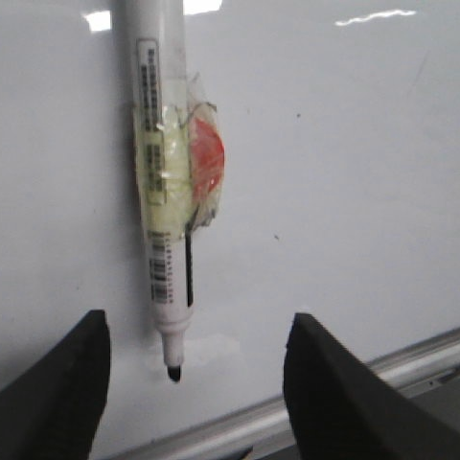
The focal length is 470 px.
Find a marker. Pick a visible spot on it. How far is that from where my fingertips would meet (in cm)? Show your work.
Where the fingertips would meet: at (200, 345), depth ≈ 11.6 cm
Marker: at (155, 19), depth ≈ 12.4 cm
Ahead = object depth − fingertip depth = 12.4 − 11.6 = 0.8 cm
Right of the fingertips ≈ -1.2 cm
Down from the fingertips ≈ -8.3 cm
Straight-line distance = √(ahead² + right² + down²) = √(0.8² + (-1.2)² + (-8.3)²) = 8.4 cm
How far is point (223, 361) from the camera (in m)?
0.192
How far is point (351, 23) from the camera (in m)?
0.160
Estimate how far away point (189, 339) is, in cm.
18.3
